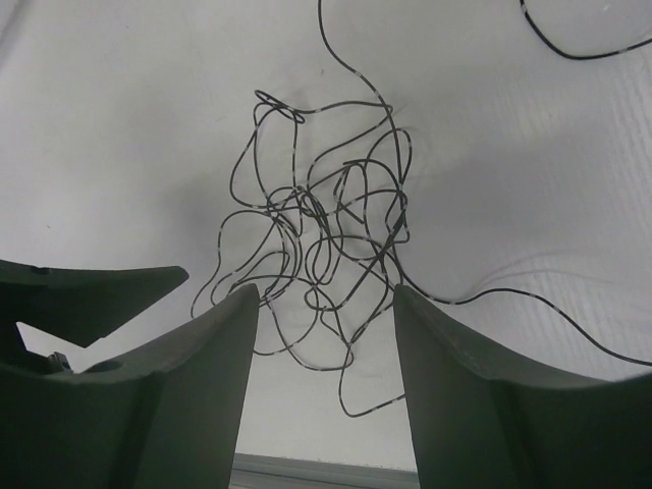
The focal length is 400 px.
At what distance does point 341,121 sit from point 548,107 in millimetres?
104

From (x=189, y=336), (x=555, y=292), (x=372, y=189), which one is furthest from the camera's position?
(x=372, y=189)

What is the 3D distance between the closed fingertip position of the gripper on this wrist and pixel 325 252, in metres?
0.11

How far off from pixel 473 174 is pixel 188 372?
0.548 feet

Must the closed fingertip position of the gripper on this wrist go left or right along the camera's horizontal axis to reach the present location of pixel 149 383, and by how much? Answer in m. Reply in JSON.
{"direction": "left", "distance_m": 0.026}

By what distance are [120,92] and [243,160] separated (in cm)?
13.5

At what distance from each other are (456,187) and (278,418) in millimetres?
233

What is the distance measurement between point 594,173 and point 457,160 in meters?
0.06

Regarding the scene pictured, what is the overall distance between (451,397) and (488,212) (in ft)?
0.46

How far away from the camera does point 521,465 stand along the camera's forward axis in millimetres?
58

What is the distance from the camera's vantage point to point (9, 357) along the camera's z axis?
18.4 cm

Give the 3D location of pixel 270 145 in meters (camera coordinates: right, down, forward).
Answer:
(-0.036, -0.067, 0.255)

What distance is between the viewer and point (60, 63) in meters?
0.35

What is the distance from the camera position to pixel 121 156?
337mm

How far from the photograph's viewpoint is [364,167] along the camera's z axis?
0.23 meters

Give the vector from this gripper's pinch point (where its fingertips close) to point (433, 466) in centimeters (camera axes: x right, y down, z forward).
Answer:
(2.7, 3.4, -5.5)

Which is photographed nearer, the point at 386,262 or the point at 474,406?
the point at 474,406

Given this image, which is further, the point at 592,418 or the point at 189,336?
the point at 189,336

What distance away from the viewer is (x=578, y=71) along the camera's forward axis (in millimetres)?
164

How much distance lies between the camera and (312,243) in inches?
10.17

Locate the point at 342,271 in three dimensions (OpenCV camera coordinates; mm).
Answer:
(10, 14, 252)

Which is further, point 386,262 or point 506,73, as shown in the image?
point 386,262

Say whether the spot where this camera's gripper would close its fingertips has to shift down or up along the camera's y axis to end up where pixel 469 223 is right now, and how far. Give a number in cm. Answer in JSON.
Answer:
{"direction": "up", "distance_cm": 3.1}

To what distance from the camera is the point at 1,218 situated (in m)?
0.50

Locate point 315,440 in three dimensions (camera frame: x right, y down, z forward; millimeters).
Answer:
(-9, 149, 309)

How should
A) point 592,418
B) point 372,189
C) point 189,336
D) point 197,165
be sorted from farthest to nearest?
point 197,165 → point 372,189 → point 189,336 → point 592,418

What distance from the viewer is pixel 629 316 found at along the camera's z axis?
17.9cm
